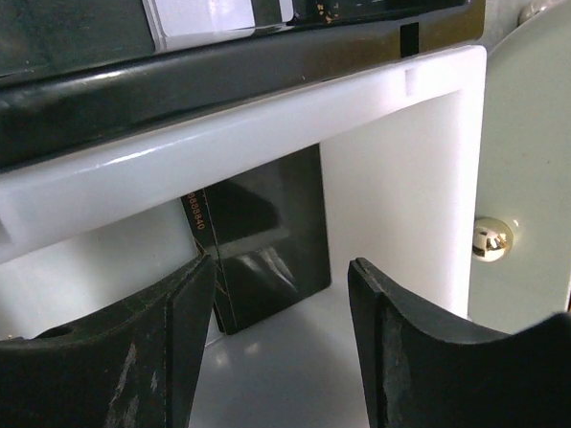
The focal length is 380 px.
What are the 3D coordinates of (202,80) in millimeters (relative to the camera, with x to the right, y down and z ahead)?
(-14, -22, 62)

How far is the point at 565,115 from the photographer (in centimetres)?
14.3

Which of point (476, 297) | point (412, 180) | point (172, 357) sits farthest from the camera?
point (476, 297)

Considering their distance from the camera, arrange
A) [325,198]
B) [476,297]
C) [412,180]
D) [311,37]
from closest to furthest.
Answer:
1. [311,37]
2. [412,180]
3. [325,198]
4. [476,297]

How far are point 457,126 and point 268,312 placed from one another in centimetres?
11.9

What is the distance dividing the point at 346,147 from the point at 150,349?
10.1 centimetres

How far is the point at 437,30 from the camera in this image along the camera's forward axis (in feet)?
0.302

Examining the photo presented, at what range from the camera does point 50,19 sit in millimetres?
106

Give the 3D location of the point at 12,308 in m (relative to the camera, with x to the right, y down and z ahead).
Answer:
(-0.087, 0.030, 0.120)

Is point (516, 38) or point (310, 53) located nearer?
point (310, 53)

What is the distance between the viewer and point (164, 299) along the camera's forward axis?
0.326ft

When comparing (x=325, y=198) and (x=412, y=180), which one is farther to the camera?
(x=325, y=198)

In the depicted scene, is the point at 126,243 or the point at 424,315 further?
the point at 126,243

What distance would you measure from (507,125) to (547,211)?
4.3cm

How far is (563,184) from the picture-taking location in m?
0.155

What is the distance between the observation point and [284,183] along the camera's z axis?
0.165 metres

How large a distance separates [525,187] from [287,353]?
0.132 m

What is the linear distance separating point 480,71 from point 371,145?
43mm

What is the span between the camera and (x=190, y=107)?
62mm

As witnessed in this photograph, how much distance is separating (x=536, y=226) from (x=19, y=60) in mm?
209

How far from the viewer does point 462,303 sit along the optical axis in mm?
139

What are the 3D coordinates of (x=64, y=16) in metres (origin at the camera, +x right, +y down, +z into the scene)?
(-0.062, -0.056, 0.107)

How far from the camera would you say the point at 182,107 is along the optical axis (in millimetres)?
62
